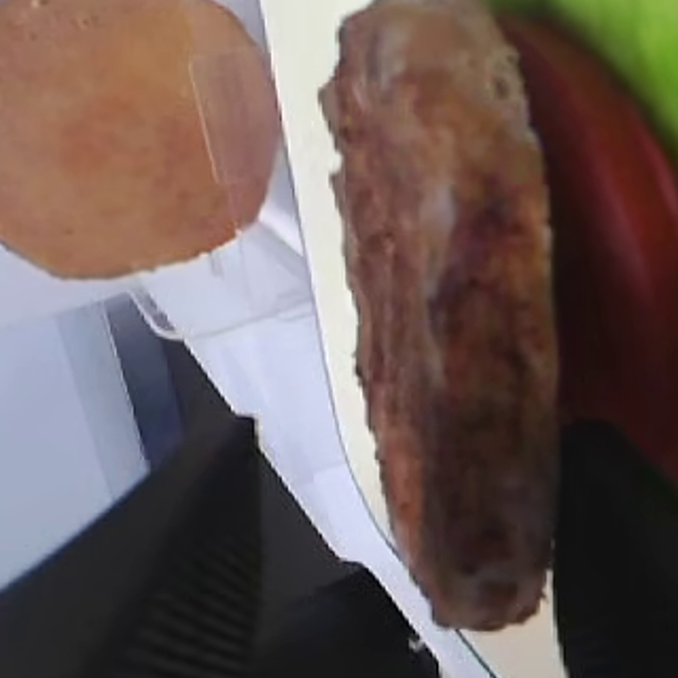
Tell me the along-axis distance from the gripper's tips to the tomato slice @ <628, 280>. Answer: 0.009 m
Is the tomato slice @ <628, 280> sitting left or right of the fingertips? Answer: right
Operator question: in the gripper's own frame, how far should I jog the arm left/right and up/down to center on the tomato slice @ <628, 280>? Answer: right: 0.025 m / up: 0.021 m
